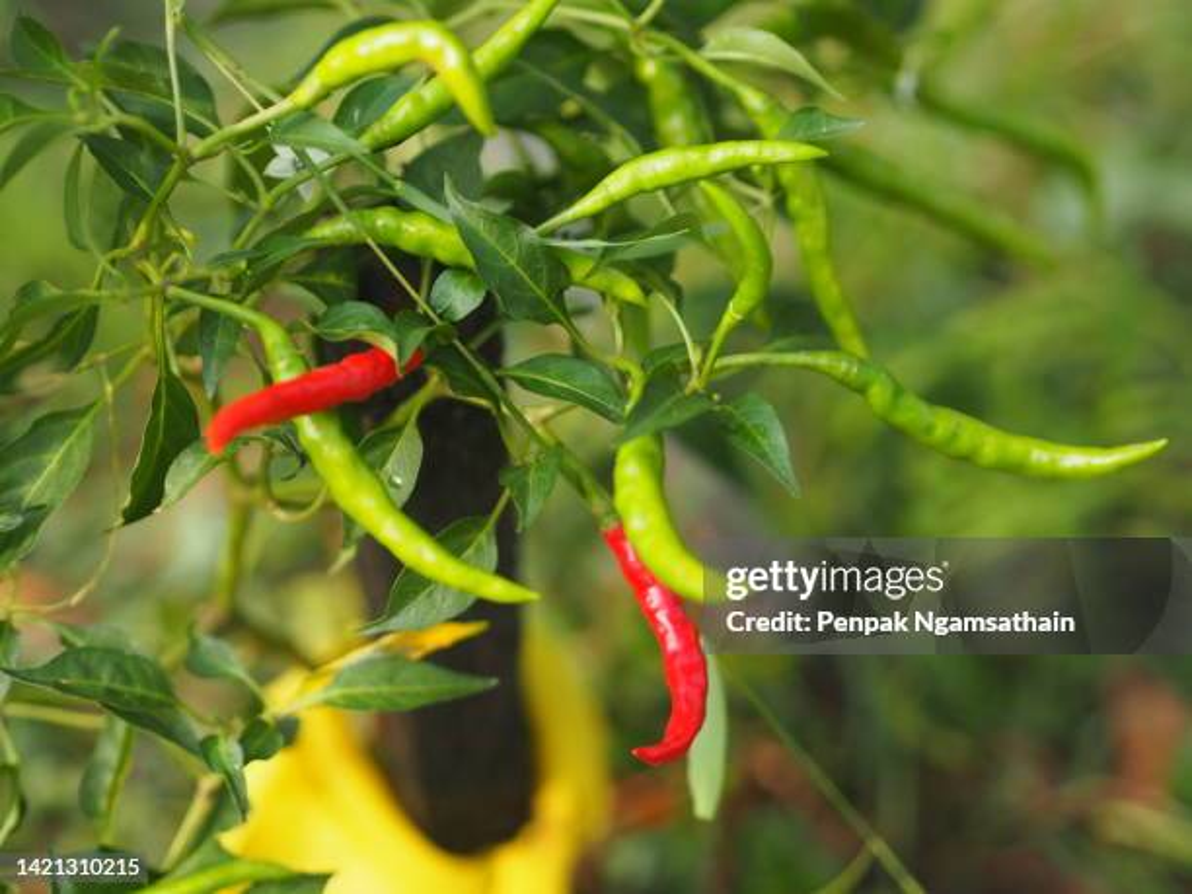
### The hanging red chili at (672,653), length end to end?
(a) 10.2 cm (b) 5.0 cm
b

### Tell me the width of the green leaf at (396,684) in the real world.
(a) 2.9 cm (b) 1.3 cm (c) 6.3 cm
b

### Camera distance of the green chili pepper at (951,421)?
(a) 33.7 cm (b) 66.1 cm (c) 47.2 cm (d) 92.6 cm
c

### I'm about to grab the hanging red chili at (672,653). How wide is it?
0.8 cm

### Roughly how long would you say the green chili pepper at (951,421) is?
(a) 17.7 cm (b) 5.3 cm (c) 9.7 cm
c

